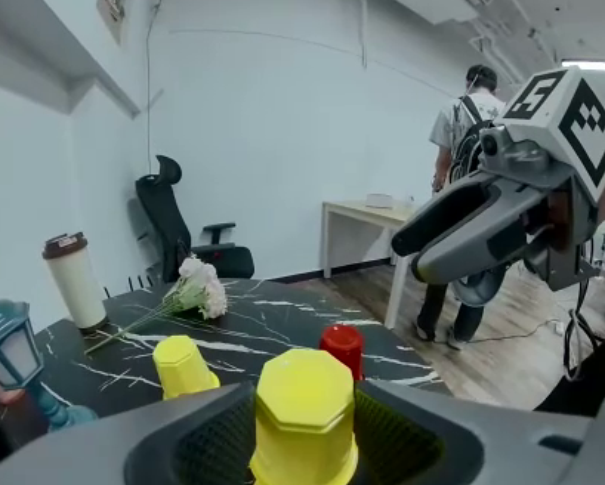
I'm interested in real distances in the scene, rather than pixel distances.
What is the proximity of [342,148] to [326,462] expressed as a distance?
6.918ft

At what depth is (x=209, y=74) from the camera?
1352 mm

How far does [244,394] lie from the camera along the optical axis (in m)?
0.09

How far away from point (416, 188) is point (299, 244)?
60.48 inches

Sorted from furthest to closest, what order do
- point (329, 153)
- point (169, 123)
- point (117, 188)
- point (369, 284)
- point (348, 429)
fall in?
point (369, 284) > point (329, 153) > point (169, 123) > point (117, 188) > point (348, 429)

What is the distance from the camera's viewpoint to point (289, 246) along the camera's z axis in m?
1.98

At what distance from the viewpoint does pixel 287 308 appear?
429 millimetres

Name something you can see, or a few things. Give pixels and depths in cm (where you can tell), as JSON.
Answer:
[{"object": "upside-down yellow cup", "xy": [305, 423], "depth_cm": 8.5}, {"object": "person", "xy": [445, 129]}, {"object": "white desk", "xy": [360, 209], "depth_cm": 160.0}]

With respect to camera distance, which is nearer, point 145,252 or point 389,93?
point 145,252

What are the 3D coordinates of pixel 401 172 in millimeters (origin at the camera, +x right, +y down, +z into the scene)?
(1051, -770, 2268)

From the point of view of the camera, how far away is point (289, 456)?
88 mm

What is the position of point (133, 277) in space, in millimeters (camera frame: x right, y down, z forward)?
(-761, 137, 857)

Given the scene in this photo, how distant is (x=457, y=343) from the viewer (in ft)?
4.02

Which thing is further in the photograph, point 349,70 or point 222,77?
point 349,70

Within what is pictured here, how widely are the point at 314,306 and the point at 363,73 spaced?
2252mm

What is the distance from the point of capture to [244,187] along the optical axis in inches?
66.14

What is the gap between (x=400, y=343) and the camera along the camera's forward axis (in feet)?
1.05

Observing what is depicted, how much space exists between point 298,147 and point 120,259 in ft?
4.82
